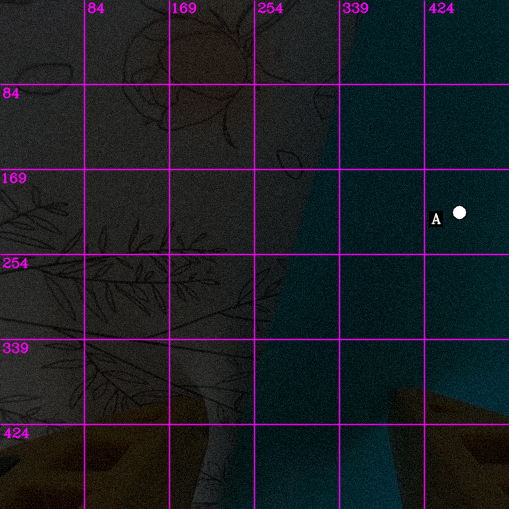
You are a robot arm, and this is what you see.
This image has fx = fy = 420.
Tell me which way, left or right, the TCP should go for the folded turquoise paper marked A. right
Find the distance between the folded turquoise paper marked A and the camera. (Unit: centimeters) about 7.9 cm
